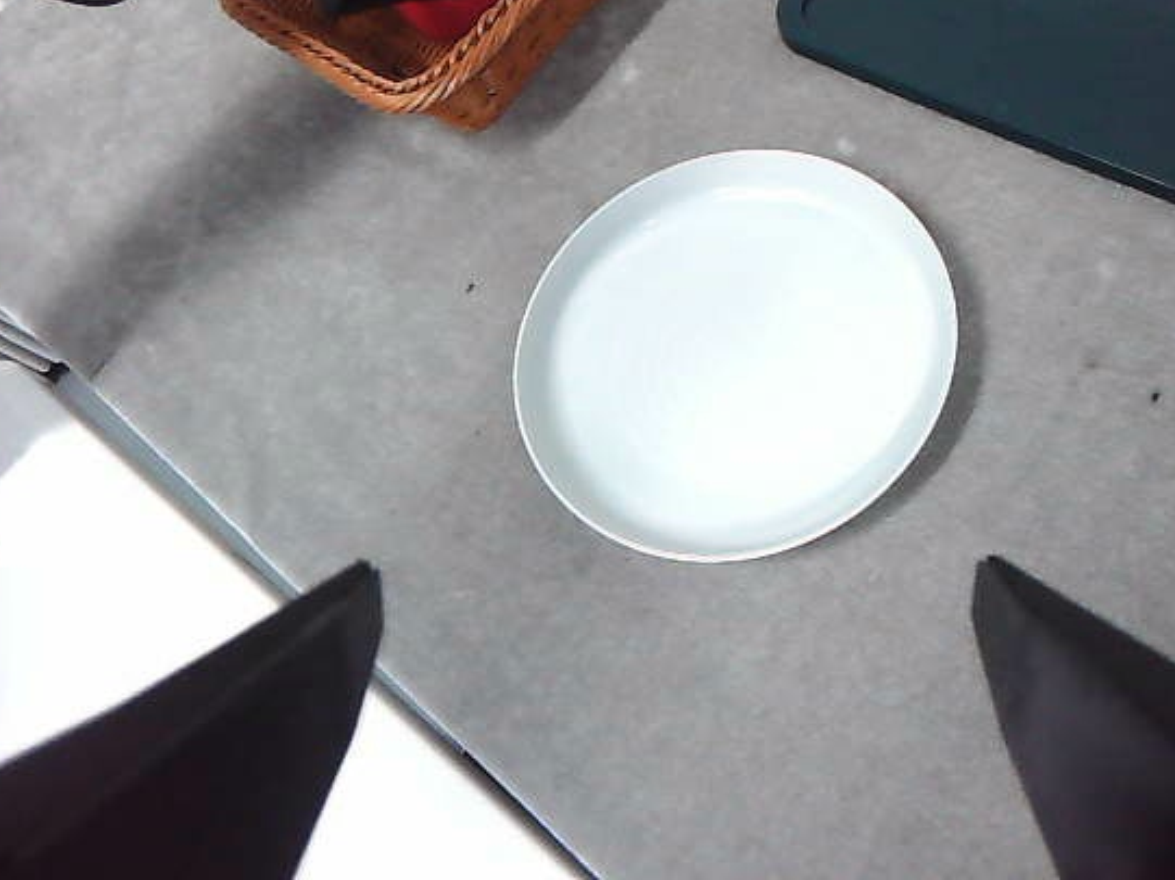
Question: I'd like to know the width of the white plate near x=735, y=348. Measure in meters. A rough figure will do. Digits only.
Answer: 0.18

Question: What's the depth of the white plate near x=735, y=348 in this frame? Measure in meters. A rough figure will do. Digits only.
Answer: 0.41

